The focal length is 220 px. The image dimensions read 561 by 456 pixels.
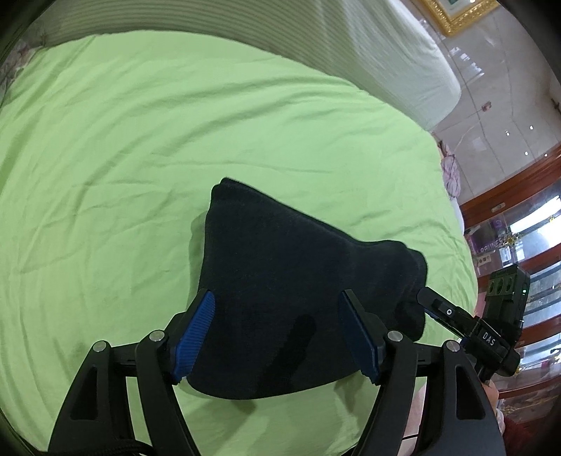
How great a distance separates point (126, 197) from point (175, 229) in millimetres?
60

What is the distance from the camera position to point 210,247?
0.155 m

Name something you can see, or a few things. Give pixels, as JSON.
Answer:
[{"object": "glass cabinet", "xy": [519, 224]}, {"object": "purple box", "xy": [488, 245]}]

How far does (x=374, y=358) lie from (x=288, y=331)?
0.300ft

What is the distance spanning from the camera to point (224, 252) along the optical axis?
15.4cm

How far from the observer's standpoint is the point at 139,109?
17.8 cm

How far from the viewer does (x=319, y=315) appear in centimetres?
15.7

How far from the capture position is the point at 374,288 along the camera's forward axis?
0.180 meters

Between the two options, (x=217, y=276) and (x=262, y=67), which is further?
(x=262, y=67)

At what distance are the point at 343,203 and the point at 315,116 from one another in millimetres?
162

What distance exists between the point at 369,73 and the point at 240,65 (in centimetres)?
36.7

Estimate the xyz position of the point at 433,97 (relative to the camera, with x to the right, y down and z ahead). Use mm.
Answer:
(597, -519, 529)

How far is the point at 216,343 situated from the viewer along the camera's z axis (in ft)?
0.438

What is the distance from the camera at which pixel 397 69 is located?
1.326 feet

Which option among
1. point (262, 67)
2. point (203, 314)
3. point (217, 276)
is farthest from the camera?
point (262, 67)

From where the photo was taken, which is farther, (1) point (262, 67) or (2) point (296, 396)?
(1) point (262, 67)

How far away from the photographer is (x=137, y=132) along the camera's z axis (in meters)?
0.176

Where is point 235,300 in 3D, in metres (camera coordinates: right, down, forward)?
(-0.029, 0.047, 0.145)
